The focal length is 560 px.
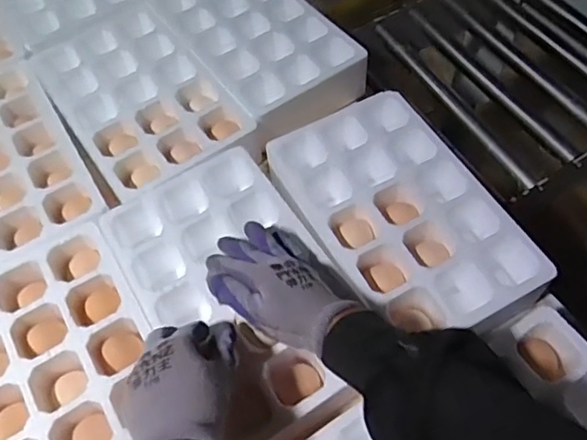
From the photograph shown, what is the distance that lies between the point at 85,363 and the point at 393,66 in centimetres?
66.5

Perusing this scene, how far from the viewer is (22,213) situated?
643 millimetres

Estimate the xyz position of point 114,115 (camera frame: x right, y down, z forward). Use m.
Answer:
(-0.231, -0.135, 0.719)

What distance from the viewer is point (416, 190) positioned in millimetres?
647

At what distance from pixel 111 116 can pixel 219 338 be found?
382mm

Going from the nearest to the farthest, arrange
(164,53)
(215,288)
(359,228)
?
(215,288), (359,228), (164,53)

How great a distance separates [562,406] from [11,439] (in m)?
0.486

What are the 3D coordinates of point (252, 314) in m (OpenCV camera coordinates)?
(-0.035, 0.080, 0.476)

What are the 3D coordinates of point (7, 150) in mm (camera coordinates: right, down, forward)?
(-353, -86, 692)

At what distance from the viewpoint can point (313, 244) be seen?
1.944 feet

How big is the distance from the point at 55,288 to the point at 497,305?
446 mm

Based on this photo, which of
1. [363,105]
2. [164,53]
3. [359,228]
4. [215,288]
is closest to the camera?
[215,288]

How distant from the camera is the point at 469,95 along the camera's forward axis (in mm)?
915

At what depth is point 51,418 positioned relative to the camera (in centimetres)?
50.8

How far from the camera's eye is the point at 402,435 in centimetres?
38.6

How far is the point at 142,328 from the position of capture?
0.549 m

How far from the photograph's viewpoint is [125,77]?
74.5 cm

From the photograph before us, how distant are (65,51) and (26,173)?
0.210 meters

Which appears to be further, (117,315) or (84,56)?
(84,56)

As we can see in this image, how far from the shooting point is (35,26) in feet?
2.685

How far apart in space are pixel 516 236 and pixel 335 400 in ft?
0.857

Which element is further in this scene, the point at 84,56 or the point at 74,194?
the point at 84,56

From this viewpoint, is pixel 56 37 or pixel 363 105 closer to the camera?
pixel 363 105
